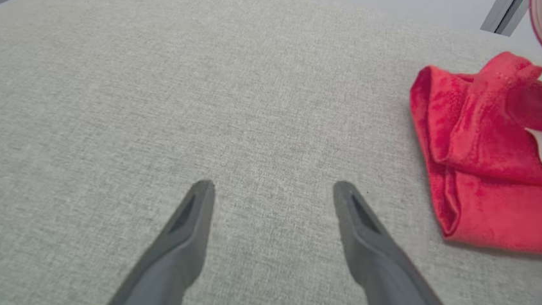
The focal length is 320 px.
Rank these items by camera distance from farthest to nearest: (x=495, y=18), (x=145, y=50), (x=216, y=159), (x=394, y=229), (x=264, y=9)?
1. (x=495, y=18)
2. (x=264, y=9)
3. (x=145, y=50)
4. (x=216, y=159)
5. (x=394, y=229)

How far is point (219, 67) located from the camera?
0.229m

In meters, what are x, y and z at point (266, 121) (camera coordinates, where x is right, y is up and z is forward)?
(-0.003, 0.018, 0.192)

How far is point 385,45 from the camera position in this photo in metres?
0.275

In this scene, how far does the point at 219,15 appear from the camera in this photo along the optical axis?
0.294 meters

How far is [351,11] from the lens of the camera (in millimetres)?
337

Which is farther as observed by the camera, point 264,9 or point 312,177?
point 264,9

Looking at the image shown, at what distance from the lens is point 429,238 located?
0.145 meters

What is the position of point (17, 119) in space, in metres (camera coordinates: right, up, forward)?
(-0.147, 0.019, 0.185)

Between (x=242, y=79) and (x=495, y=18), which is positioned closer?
(x=242, y=79)

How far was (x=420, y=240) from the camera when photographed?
0.144 metres

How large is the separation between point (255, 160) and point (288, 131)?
3.0 centimetres

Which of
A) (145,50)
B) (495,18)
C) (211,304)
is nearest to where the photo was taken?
(211,304)

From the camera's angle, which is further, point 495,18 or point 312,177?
point 495,18

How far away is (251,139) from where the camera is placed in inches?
7.13

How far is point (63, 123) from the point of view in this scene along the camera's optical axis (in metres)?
0.183

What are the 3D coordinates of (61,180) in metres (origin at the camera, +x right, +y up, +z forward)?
(-0.104, -0.014, 0.158)

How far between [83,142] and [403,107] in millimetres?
197

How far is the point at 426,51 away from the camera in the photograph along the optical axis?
277mm

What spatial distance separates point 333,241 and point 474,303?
2.58 inches

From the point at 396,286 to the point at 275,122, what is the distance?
0.136 meters

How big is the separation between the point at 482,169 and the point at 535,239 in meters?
0.039

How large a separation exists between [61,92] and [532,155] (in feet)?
0.906
